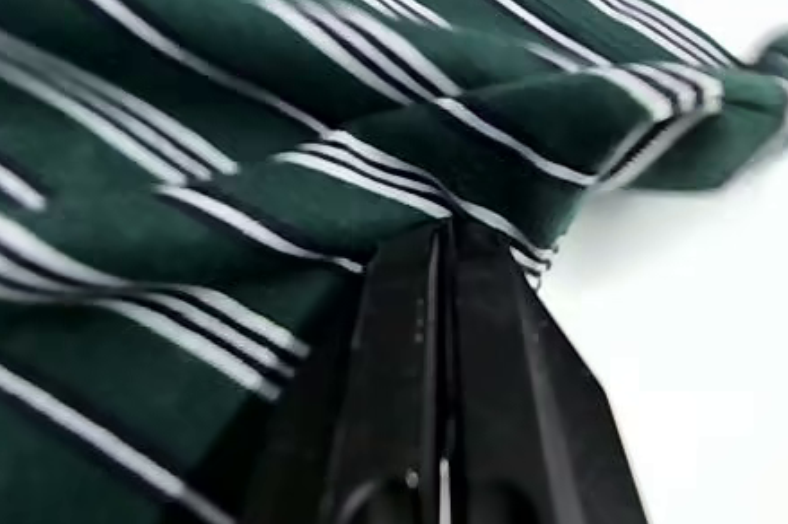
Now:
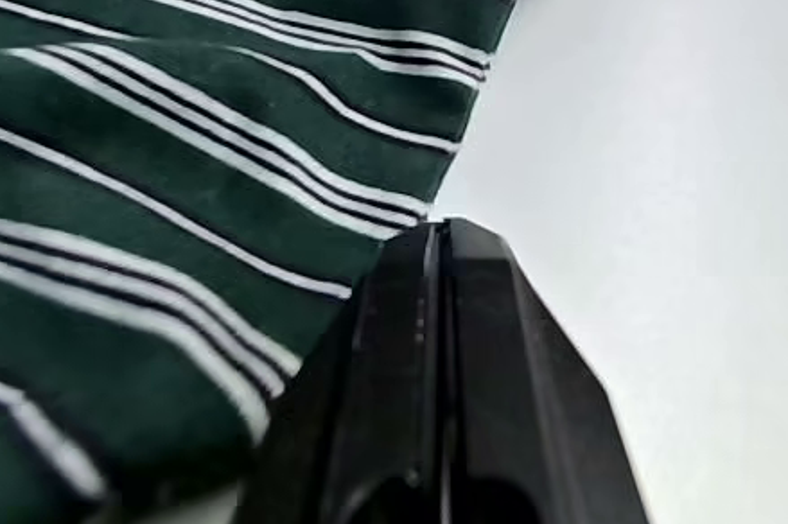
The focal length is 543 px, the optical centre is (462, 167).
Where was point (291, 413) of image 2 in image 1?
on the gripper
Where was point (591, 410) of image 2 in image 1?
on the gripper
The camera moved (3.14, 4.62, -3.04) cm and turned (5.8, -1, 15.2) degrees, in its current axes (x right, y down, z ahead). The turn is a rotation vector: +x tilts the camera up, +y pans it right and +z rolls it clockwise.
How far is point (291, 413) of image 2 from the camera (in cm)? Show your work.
Same point in image 1: it moves with the camera, so can't triangulate
Depth: about 6.2 cm
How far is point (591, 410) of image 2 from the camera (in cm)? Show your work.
Same point in image 1: it moves with the camera, so can't triangulate
Depth: about 6.0 cm
